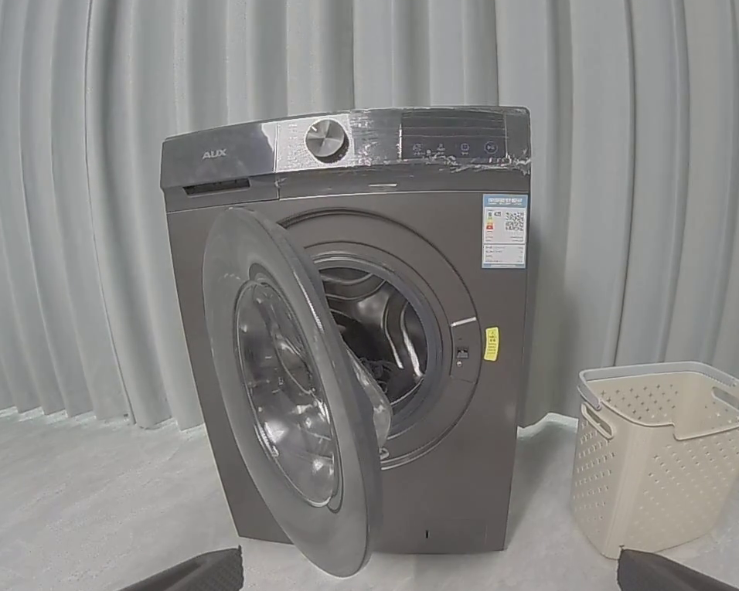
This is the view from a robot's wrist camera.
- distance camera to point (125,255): 49.6 inches.
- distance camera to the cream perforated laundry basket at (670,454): 21.8 inches.
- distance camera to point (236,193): 24.5 inches.
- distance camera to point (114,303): 49.0 inches.
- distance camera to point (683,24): 33.8 inches.
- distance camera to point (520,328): 23.4 inches.
